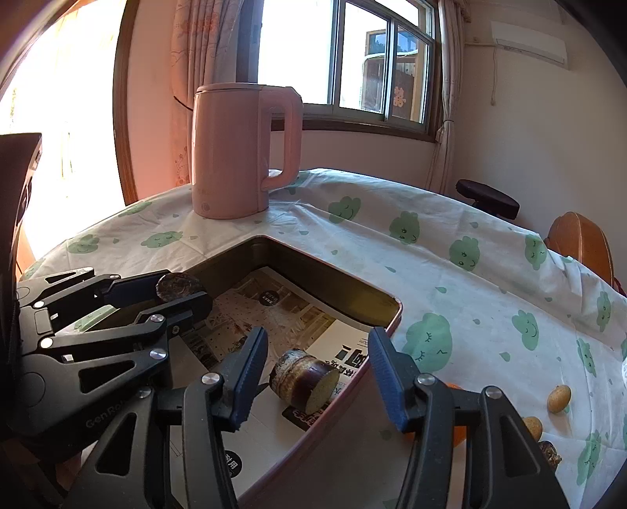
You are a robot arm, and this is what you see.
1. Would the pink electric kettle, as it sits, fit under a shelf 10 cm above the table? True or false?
False.
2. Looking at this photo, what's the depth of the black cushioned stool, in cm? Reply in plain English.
About 140.9 cm.
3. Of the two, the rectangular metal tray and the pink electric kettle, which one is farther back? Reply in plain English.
The pink electric kettle.
